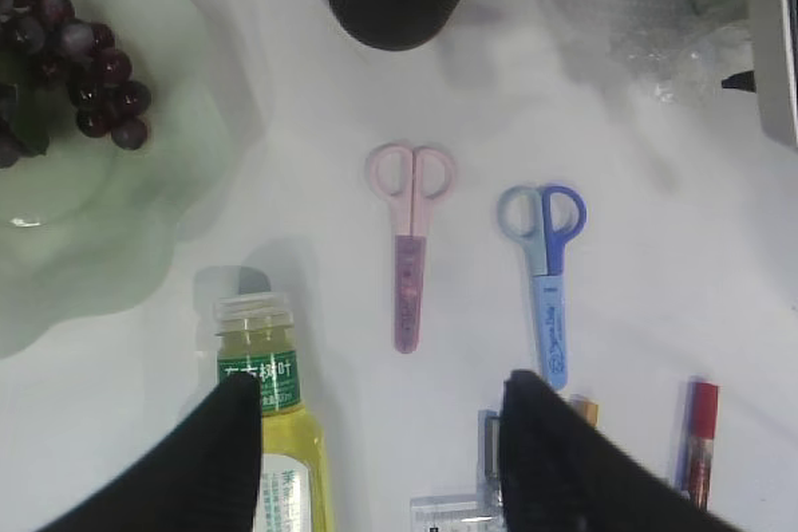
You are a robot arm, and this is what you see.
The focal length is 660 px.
Prompt: Measured only along the gripper's pointing direction, how far away from the fingertips is the scissors near [544, 241]? I need it in centimetres. Reply in plain English.
Response: The remaining forward travel before the fingers are even with the scissors near [544, 241] is 27 cm.

Prompt: Along the tool's pointing axis, how far past the tip is the green plate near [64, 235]? I need it in centimetres. Reply in plain English.
Response: In the pointing direction, the distance still to close between the jaws and the green plate is 24 cm.

Prompt: Is the scissors near [544, 241] right of the gripper or left of it? Reply in plain English.
Response: Measured against the claw, the scissors near [544, 241] lie right.

